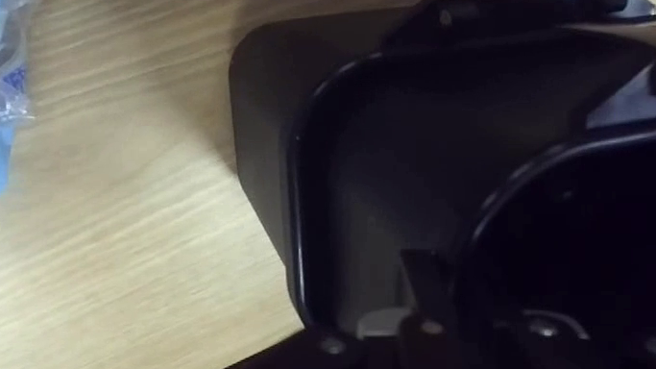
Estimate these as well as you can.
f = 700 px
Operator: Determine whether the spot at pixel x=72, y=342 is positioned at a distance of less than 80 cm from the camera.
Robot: Yes.
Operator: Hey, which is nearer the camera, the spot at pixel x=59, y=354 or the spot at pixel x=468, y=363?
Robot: The spot at pixel x=468, y=363, it seems.
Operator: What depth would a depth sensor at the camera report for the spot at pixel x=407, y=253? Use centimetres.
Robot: 16.7 cm.
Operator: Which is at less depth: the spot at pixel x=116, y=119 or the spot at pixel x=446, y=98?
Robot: The nearer one is the spot at pixel x=446, y=98.
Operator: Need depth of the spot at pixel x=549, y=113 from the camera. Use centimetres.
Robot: Depth: 16.8 cm.
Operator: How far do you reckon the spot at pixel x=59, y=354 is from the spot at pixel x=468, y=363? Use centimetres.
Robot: I get 35.4 cm.
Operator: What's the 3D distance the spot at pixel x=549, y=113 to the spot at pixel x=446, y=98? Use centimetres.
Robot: They're about 4.1 cm apart.
